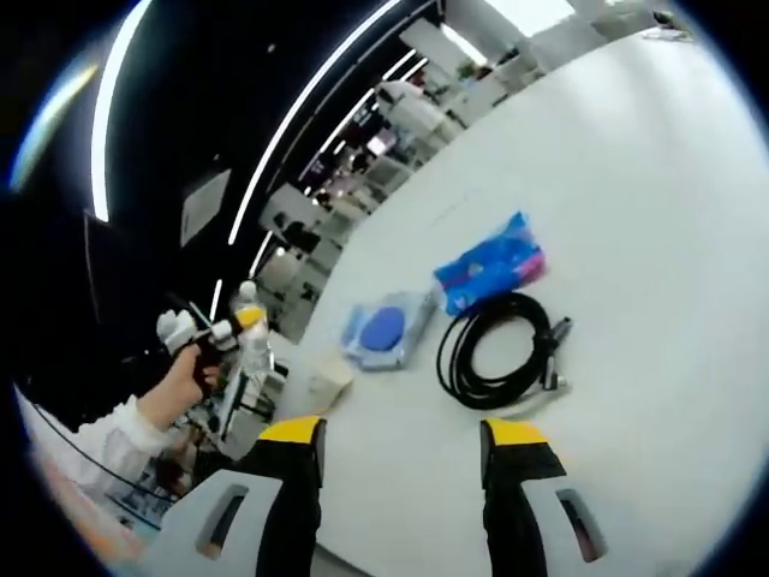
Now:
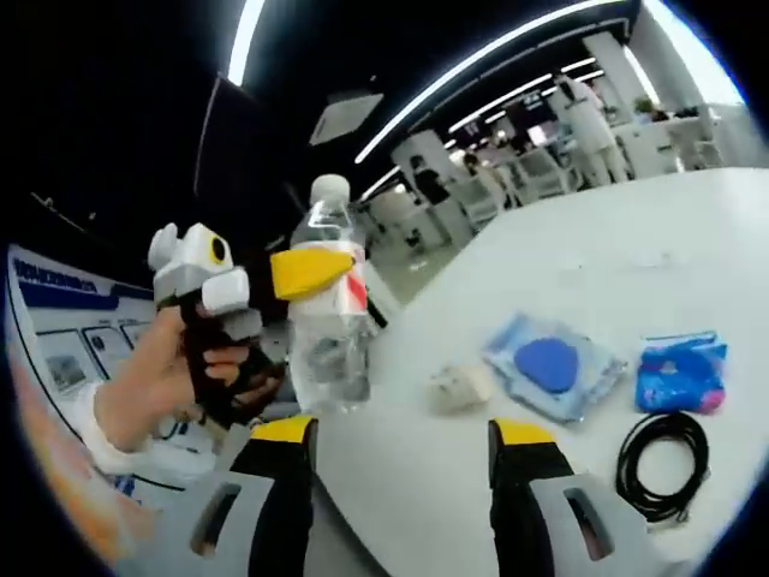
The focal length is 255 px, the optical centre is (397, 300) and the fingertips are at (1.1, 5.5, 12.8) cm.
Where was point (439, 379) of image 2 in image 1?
[307, 384]
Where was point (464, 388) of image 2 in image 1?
[322, 383]
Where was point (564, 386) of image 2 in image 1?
[395, 339]
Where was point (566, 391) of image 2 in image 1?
[397, 342]
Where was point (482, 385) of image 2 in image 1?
[337, 372]
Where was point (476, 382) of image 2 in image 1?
[328, 372]
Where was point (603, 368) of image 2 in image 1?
[419, 306]
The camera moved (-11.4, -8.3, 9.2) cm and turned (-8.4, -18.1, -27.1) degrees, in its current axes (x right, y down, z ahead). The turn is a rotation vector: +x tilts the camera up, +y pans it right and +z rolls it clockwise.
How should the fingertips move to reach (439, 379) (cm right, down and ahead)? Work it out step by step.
Match in image 1: (307, 384)
Lens distortion: too large to triangulate
Estimated depth ≈ 34.0 cm
Right of the camera ≈ 5.8 cm
Down from the camera ≈ 11.0 cm
Offset = (right, down, depth) − fingertips = (5.8, 11.0, 34.0) − (1.1, 5.5, 12.8) = (4.7, 5.5, 21.2) cm
Would closing now pinch that exact spot? no
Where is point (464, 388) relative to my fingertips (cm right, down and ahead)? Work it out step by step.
Match in image 1: (322, 383)
Lens distortion: too large to triangulate
Estimated depth ≈ 30.6 cm
Right of the camera ≈ 8.6 cm
Down from the camera ≈ 11.4 cm
Offset = (right, down, depth) − fingertips = (8.6, 11.4, 30.6) − (1.1, 5.5, 12.8) = (7.5, 5.9, 17.8) cm
Would closing now pinch that exact spot? no
